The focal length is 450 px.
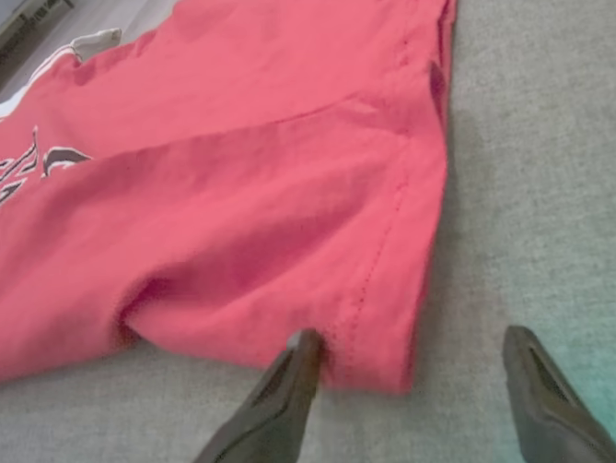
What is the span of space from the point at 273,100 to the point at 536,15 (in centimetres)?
9.9

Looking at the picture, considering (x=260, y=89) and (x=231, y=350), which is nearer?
(x=231, y=350)

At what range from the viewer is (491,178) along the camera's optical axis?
4.73 inches

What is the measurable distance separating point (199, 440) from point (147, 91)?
19.1 cm

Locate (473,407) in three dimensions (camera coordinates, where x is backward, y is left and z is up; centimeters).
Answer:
(-9.0, -3.5, -3.8)

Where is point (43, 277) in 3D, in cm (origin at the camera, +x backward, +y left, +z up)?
(-17.8, 9.1, -1.7)

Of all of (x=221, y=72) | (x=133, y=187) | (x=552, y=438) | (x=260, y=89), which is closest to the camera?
(x=552, y=438)

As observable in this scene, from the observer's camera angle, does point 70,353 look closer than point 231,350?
No

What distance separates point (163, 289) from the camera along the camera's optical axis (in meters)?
0.144

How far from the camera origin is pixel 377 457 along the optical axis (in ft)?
0.311

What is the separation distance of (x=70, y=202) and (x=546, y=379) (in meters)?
0.173

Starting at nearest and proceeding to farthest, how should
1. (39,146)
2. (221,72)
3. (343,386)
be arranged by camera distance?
(343,386) < (221,72) < (39,146)

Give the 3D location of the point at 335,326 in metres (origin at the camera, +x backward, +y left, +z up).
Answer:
(-0.108, -0.006, -0.023)

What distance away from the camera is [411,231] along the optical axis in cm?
11.4

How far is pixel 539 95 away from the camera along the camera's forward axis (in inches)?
5.09

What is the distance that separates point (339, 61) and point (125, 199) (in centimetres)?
9.3

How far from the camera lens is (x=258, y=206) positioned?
141mm

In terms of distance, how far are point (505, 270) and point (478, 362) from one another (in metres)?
0.024

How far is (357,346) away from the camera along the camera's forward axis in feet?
0.337

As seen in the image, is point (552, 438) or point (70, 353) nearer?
point (552, 438)

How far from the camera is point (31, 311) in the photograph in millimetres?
164

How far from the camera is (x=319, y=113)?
0.522 ft

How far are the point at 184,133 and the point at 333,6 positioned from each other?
0.086 m
